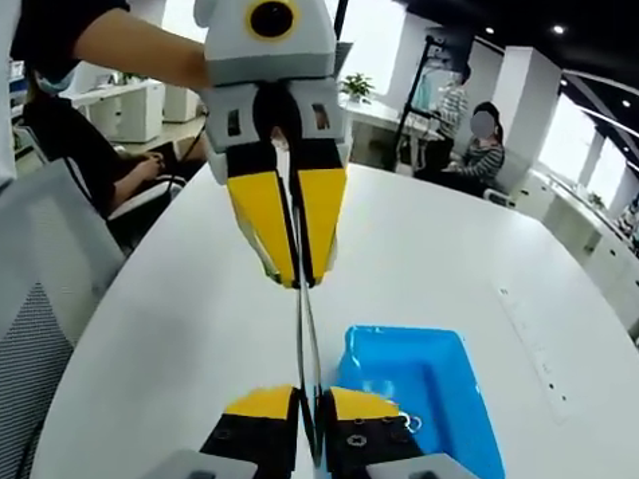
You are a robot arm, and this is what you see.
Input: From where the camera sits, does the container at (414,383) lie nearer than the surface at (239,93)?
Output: no
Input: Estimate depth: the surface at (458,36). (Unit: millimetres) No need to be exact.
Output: 1308 mm.
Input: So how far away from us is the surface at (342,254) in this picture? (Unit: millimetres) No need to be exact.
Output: It's 415 mm away.
